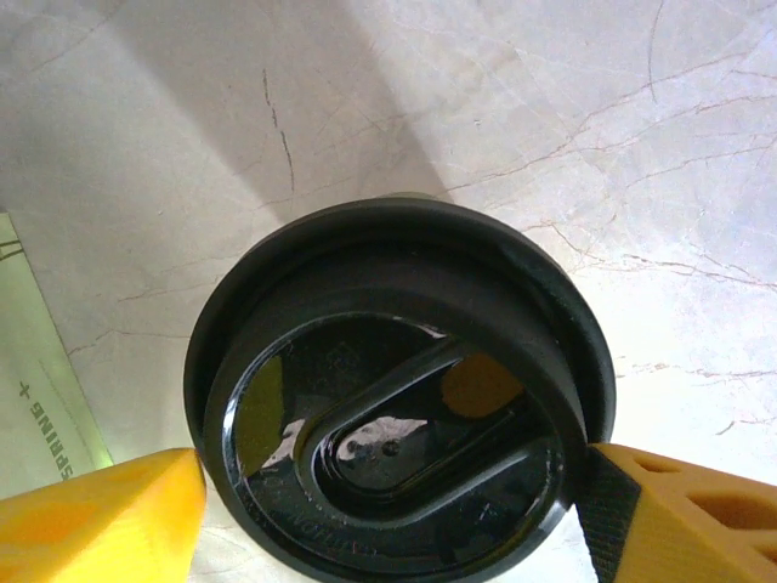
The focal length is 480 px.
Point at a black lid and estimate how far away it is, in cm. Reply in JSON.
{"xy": [401, 383], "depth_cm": 8.6}
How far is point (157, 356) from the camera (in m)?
0.225
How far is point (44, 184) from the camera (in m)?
0.200
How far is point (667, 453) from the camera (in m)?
0.225
